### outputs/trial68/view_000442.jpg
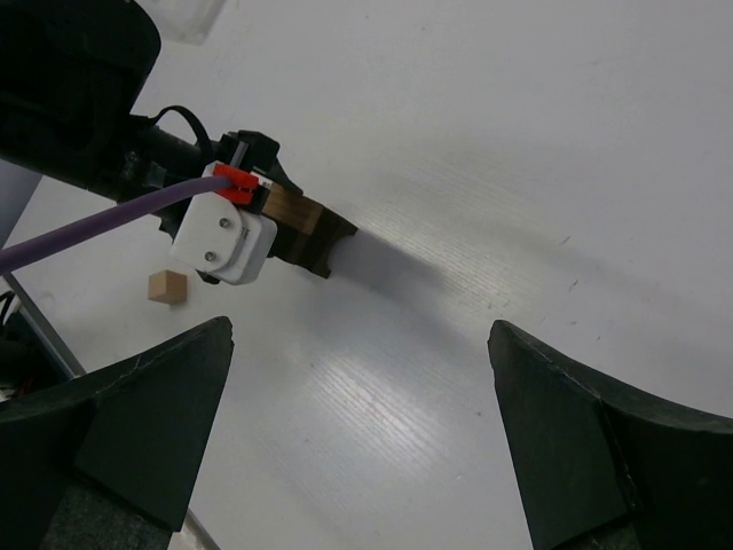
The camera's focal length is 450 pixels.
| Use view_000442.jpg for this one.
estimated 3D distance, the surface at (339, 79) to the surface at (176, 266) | 29.5 cm |
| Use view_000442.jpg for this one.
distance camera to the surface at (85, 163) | 25.3 cm |
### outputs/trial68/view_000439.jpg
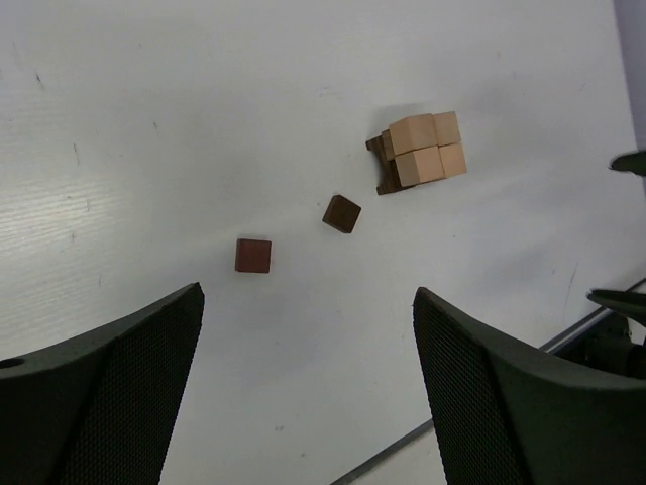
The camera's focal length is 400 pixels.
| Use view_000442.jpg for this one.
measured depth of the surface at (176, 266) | 55.0 cm |
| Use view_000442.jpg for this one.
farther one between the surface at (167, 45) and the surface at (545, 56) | The surface at (167, 45) |
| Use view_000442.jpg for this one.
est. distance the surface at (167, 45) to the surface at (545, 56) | 57.8 cm |
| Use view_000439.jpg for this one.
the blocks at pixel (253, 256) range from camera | 35.6 cm |
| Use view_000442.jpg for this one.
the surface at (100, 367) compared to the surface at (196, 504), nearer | The surface at (196, 504) |
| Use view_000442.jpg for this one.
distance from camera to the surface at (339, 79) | 50.3 cm |
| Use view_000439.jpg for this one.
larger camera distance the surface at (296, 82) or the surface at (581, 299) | The surface at (581, 299) |
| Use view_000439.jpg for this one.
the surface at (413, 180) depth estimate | 37.1 cm |
